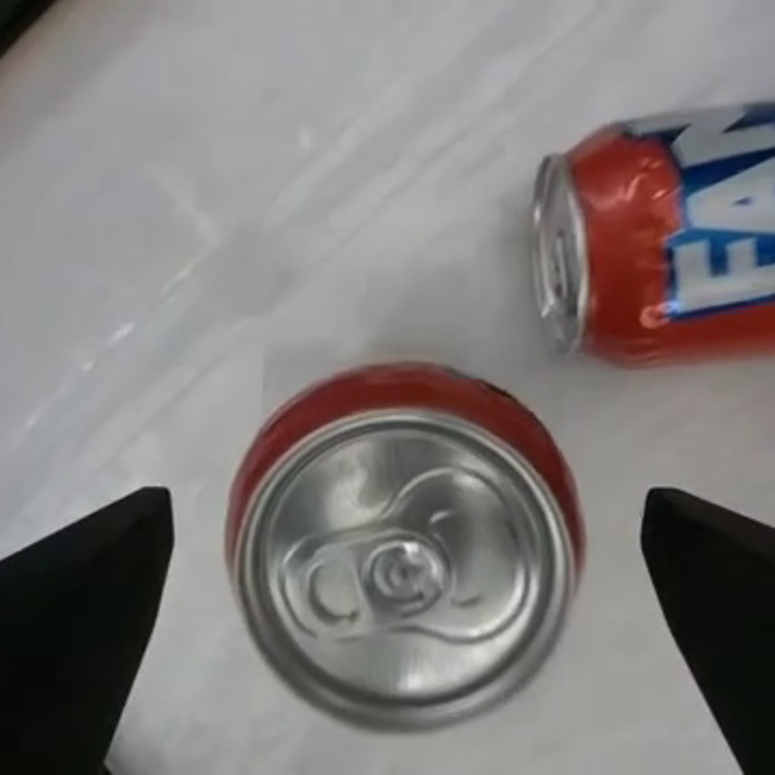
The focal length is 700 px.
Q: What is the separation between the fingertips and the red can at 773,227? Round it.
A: 0.11 m
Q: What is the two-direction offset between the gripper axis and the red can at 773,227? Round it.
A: right 0.09 m and up 0.04 m
